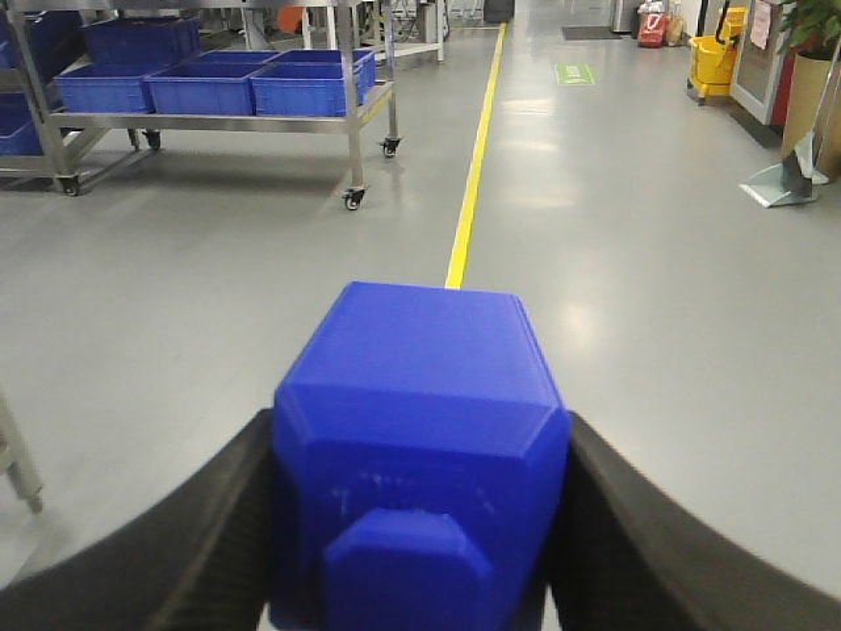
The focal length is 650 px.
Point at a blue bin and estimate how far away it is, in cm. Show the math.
Location: (422, 437)
Edge pixels: (274, 455), (563, 459)
Apparent span = sqrt((563 - 274)**2 + (459 - 455)**2) = 289 px
Actual span ~ 4.3 cm
Distance = focal length * actual span / apparent span = 650 * 4.3 / 289 = 9.7 cm
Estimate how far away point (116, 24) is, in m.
3.094
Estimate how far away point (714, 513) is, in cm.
137.0
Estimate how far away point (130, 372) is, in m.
1.856
